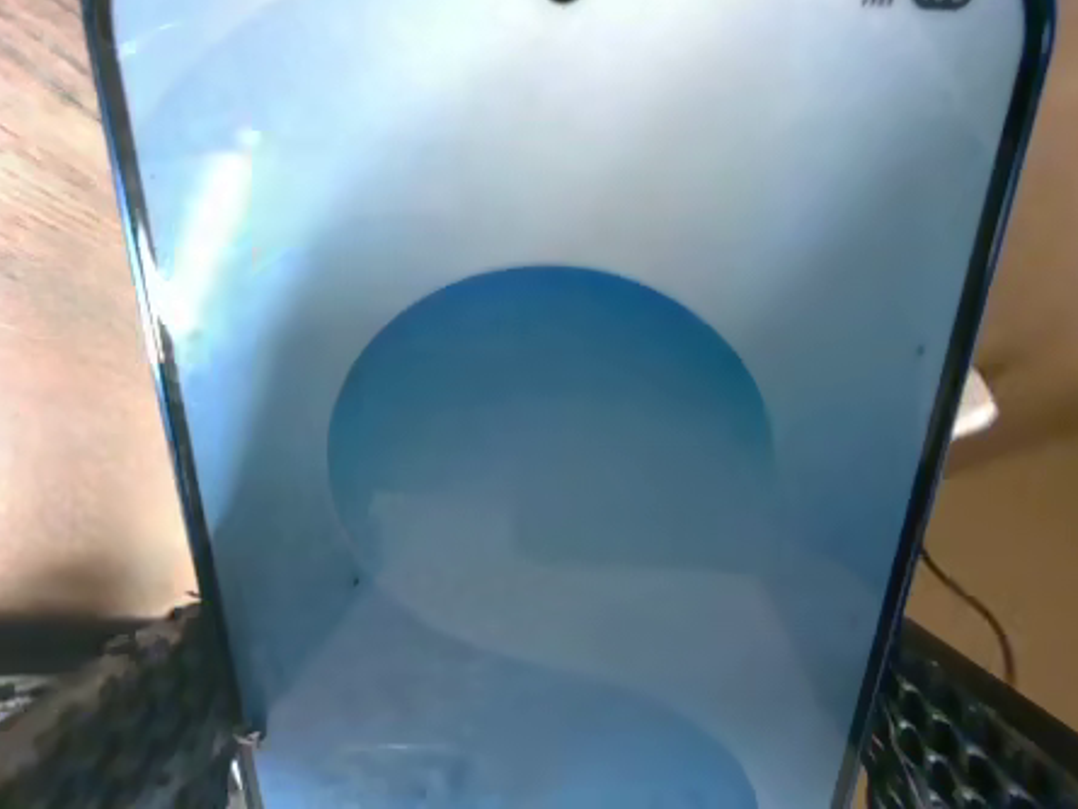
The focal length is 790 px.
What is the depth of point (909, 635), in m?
0.090
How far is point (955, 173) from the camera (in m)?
0.064
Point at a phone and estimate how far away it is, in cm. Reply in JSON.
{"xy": [565, 190], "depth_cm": 6.5}
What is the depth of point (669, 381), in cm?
7.3
